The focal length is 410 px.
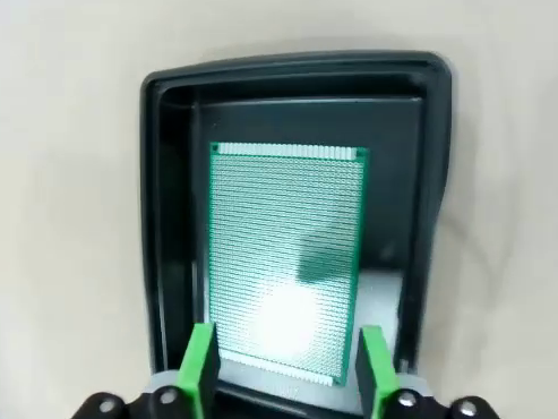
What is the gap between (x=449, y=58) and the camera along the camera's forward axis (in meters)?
0.153

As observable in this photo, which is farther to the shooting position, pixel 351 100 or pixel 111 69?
pixel 111 69

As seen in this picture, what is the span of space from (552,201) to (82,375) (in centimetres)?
34.5

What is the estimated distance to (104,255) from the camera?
0.253m

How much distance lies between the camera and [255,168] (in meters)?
0.198

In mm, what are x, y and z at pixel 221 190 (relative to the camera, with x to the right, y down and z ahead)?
(-30, -10, 207)

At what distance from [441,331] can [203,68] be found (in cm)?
16.0

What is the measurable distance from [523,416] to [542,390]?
17mm

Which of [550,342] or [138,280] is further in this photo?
[138,280]

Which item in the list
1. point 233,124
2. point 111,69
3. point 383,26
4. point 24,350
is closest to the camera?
point 383,26

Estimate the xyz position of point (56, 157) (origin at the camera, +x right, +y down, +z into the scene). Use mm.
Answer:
(-163, -40, 265)

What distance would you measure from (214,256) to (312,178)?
70mm

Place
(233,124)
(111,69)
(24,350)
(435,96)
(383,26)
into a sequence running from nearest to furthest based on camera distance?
(435,96)
(383,26)
(233,124)
(111,69)
(24,350)

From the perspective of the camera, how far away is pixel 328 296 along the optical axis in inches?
7.51

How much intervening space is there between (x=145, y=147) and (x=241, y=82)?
0.185 feet

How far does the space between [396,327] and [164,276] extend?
11.7 cm

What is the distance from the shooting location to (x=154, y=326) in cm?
19.8

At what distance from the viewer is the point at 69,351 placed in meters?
0.291

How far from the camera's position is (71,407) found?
30.7 cm

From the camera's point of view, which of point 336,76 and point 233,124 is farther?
point 233,124

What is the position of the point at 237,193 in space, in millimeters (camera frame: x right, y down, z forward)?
(-21, -8, 204)

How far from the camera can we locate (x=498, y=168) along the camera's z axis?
15.2 centimetres

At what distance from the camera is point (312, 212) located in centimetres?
18.9
